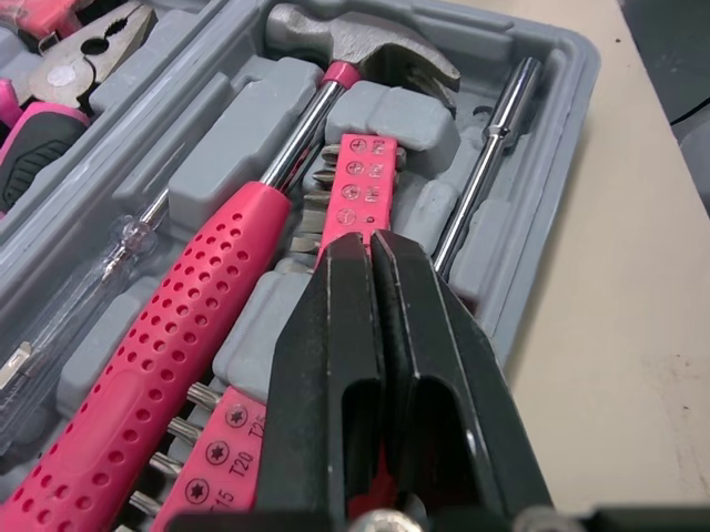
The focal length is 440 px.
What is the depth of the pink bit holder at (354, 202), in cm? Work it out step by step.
Actual size ≈ 1.7 cm
Edges: (330, 198), (391, 210)
Size in the image = √((391 - 330)² + (210 - 198)²) = 62 px
Distance = focal length × actual size / size in the image = 440 × 1.7 / 62 = 12.1 cm
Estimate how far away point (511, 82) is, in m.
0.14
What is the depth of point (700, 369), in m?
0.11
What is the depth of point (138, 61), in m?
0.15
